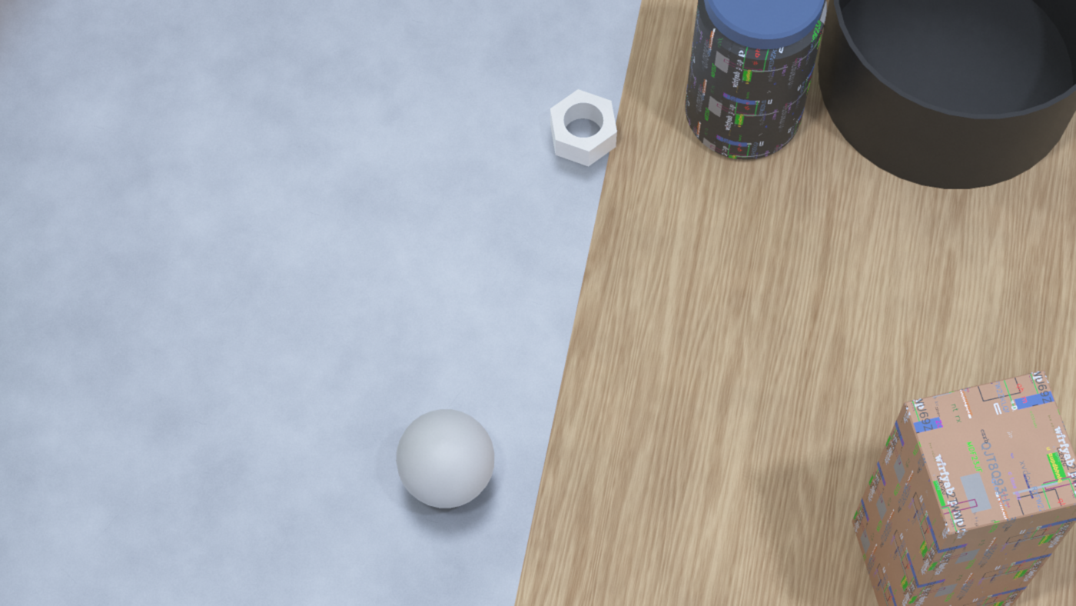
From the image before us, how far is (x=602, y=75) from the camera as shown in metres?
1.330

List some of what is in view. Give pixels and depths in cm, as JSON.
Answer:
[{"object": "nut", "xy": [586, 110], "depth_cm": 130.6}]

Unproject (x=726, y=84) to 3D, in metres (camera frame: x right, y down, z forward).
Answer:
(0.111, -0.129, 1.222)

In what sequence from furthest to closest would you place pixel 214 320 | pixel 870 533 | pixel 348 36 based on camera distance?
pixel 348 36 > pixel 214 320 > pixel 870 533

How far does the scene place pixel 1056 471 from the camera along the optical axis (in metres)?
1.017

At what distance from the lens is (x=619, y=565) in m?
1.197

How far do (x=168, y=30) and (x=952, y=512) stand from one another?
0.619m

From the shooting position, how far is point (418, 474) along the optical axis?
3.843ft

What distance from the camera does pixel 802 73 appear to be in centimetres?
122.0

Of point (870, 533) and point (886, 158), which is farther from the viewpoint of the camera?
point (886, 158)

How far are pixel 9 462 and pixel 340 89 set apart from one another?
0.312 metres

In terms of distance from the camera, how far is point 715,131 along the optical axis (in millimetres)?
1277

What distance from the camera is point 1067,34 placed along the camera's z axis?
1327 mm

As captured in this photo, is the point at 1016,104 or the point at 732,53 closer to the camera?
the point at 732,53

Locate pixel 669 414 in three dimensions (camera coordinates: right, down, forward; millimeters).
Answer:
(78, 66, 1235)

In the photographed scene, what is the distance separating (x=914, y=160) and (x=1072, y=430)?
0.188 metres

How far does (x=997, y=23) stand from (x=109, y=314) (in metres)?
0.593

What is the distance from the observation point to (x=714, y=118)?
126.5 centimetres
